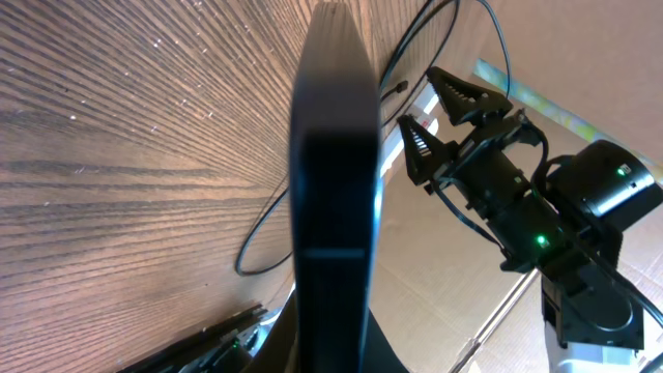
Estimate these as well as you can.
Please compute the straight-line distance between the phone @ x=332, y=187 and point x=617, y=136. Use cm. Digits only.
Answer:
103.5
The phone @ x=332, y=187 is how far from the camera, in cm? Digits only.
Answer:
4.6
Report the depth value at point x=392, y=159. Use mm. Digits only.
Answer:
591
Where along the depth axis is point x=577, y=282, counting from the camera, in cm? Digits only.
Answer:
27.5
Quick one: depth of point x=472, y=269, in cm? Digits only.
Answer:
90.1
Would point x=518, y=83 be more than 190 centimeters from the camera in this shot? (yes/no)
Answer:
No
